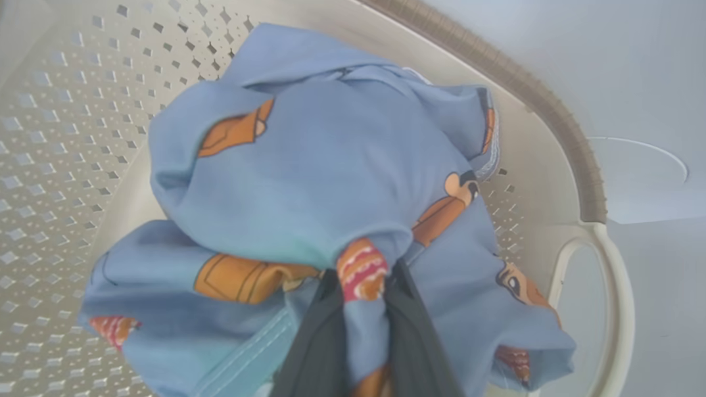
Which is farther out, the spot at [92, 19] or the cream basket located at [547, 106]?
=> spot at [92, 19]
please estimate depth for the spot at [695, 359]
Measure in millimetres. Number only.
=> 312
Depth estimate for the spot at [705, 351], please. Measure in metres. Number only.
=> 0.317
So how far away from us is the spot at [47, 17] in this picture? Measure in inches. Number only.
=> 5.7
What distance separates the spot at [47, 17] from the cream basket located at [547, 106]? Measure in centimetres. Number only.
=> 22.8
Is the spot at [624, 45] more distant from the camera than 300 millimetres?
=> No.
